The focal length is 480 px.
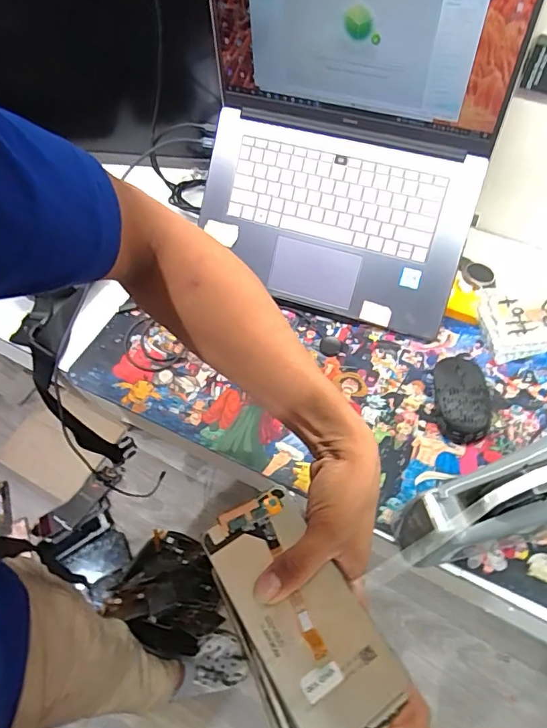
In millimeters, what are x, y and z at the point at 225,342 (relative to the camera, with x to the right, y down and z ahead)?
(-36, -17, 371)

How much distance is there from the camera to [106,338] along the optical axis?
26.00 inches

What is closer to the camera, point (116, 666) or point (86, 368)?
point (86, 368)

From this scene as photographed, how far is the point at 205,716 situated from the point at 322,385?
1.045m

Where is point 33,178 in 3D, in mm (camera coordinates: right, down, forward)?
(-130, -101, 267)

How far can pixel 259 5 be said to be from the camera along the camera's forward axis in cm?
51.2

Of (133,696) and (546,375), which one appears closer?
(546,375)

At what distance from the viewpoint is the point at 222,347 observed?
14.69 inches

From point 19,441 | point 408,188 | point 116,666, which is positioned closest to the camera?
point 408,188

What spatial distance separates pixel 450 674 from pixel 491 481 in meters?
0.896

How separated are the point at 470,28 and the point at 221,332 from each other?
1.344ft

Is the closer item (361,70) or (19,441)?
(361,70)

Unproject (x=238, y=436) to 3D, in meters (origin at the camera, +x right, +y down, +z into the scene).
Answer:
(-0.040, 0.085, 0.573)

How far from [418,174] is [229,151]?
25.7cm

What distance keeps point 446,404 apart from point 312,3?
1.504 ft

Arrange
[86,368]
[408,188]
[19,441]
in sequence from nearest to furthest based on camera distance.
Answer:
[408,188], [86,368], [19,441]

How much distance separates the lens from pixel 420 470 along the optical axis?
1.758 feet

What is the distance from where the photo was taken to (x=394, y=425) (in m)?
0.563

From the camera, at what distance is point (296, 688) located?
30.4 centimetres

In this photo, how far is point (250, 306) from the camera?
36.6 cm

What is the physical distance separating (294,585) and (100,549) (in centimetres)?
108.6

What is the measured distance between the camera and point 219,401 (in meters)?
0.597

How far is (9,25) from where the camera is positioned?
34.80 inches
